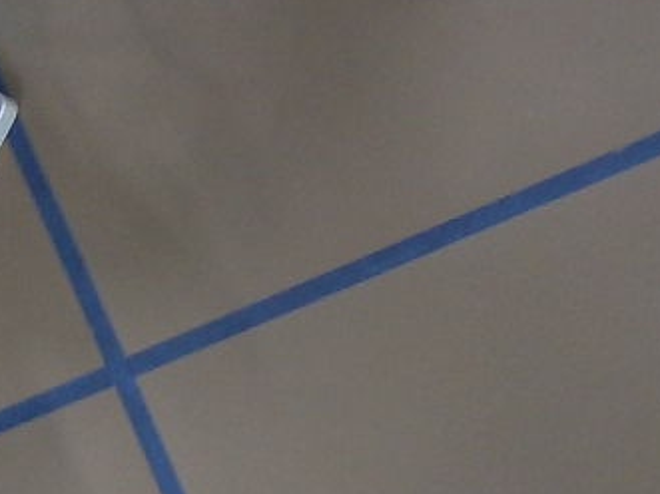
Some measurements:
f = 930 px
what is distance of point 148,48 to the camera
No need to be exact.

about 40 centimetres

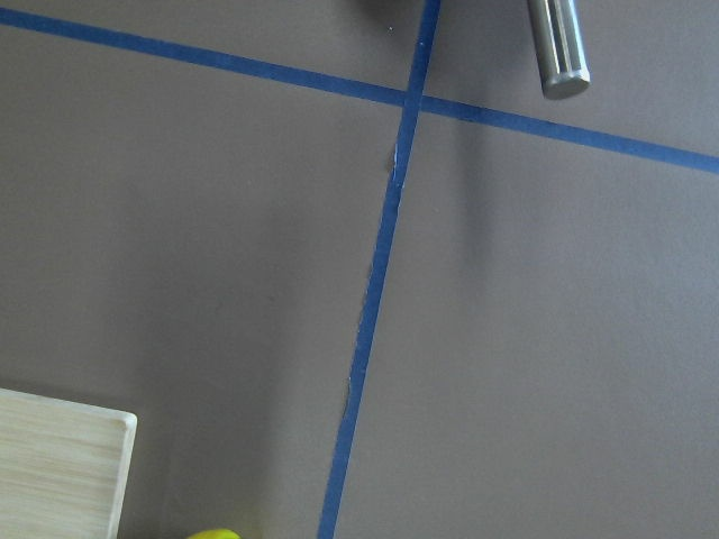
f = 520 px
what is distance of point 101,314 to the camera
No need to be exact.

about 32 centimetres

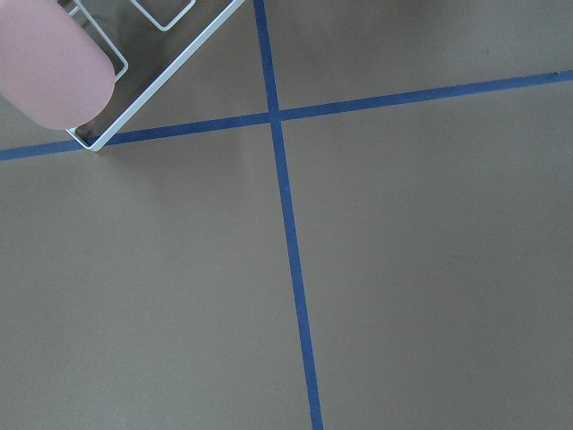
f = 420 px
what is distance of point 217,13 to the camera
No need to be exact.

about 39 centimetres

